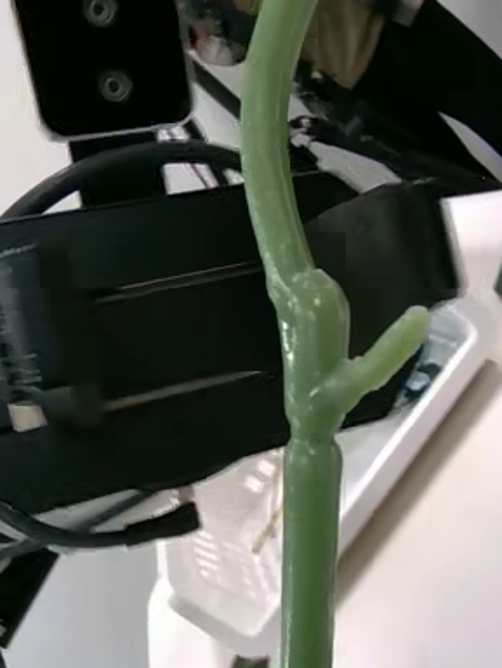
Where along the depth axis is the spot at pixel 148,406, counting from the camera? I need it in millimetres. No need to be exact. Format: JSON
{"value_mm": 155}

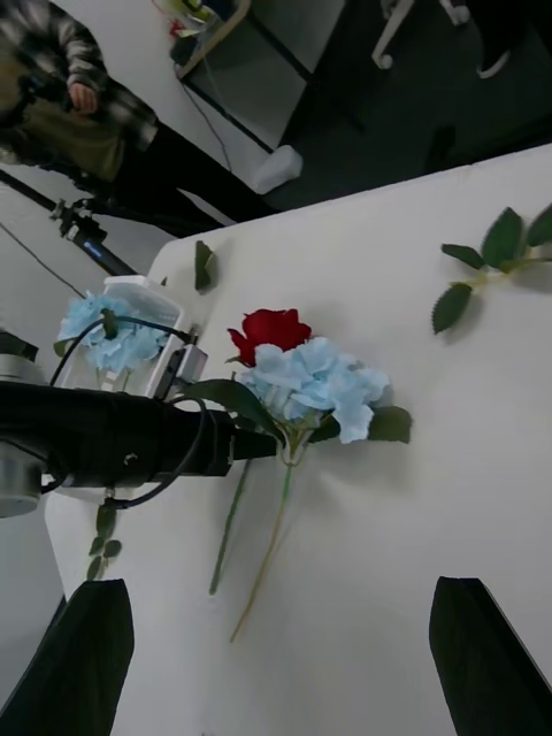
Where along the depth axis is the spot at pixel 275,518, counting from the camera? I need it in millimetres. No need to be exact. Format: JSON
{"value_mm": 443}

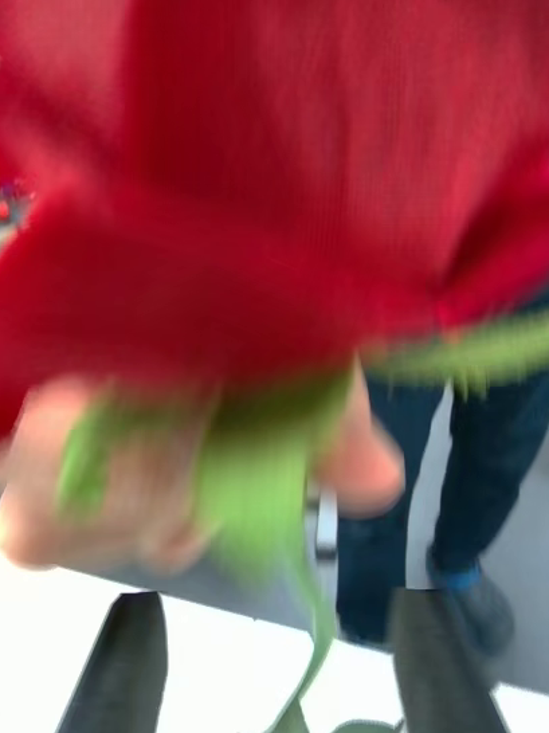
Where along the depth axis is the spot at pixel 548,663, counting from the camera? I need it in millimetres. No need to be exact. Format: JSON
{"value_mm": 1134}

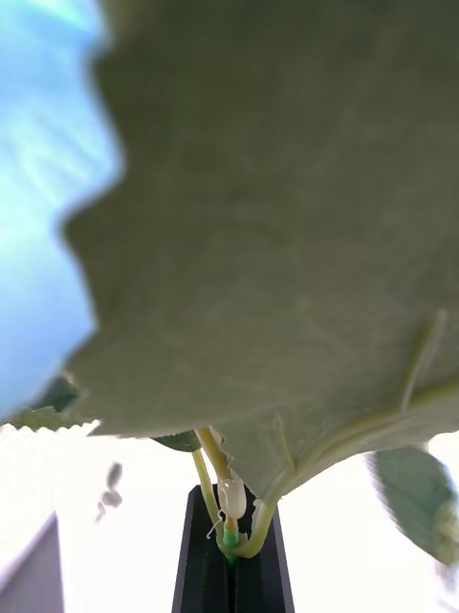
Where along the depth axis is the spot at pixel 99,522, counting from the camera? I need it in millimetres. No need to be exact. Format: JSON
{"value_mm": 658}

